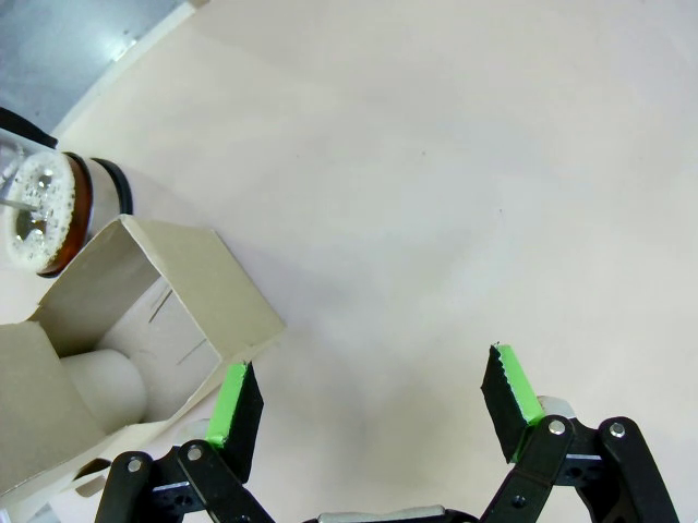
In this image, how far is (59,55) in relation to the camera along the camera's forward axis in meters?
1.376

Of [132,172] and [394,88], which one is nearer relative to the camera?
[394,88]

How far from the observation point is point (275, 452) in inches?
9.45

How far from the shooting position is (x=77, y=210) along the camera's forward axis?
0.201 m

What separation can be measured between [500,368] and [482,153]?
15.9cm

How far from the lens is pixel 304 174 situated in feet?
0.806

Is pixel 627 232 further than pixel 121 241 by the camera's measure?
Yes

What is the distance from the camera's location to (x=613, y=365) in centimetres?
21.3

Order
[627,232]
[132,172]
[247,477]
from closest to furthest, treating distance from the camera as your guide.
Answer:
[247,477] → [627,232] → [132,172]

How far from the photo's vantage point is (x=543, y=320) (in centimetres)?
22.2

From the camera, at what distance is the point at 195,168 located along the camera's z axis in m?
0.257

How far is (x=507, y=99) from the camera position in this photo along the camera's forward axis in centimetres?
23.0

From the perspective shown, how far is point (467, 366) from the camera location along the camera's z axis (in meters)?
0.227

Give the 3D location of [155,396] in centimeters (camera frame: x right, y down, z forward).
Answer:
(-14.1, 9.4, 25.4)

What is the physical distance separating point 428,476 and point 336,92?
0.847 feet

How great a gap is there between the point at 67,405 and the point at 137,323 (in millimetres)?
109

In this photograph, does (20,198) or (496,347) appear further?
(20,198)

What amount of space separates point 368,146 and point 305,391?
0.521ft

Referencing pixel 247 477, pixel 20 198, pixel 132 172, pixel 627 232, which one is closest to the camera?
pixel 247 477

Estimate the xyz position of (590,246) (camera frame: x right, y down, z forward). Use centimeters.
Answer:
(15.3, -1.3, 21.9)

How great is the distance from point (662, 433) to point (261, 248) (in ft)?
1.034

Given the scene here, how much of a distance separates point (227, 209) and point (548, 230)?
0.206m

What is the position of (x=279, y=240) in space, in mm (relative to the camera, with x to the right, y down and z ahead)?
(-44, -17, 246)
